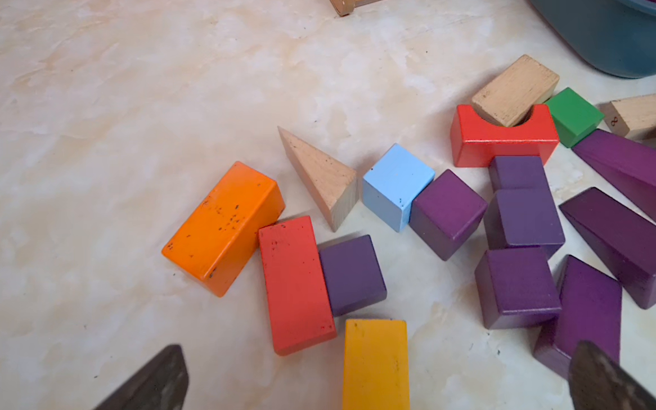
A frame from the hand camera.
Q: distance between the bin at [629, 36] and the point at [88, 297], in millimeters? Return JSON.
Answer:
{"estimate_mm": 361}
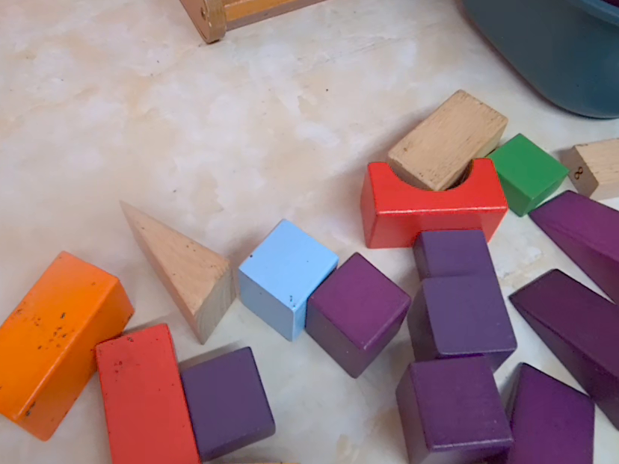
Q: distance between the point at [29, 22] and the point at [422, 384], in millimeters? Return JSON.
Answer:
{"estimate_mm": 326}
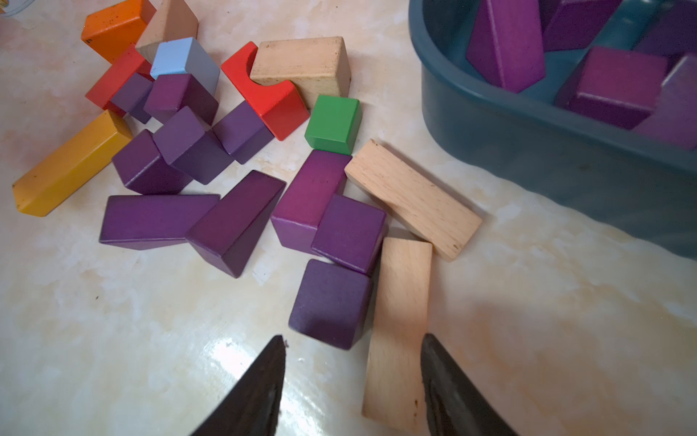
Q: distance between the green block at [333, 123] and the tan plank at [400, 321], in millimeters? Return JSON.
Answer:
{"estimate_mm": 112}
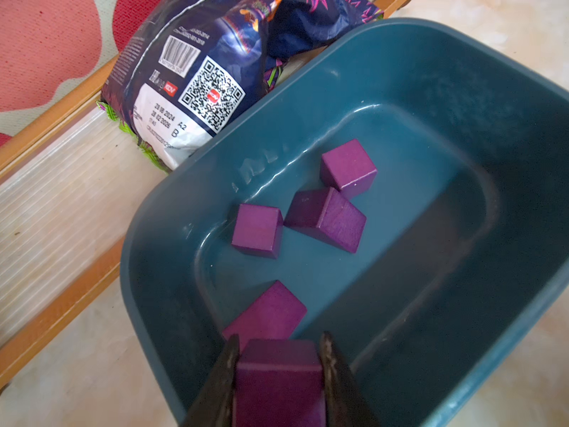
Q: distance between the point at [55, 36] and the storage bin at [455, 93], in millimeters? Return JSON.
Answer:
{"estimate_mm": 381}
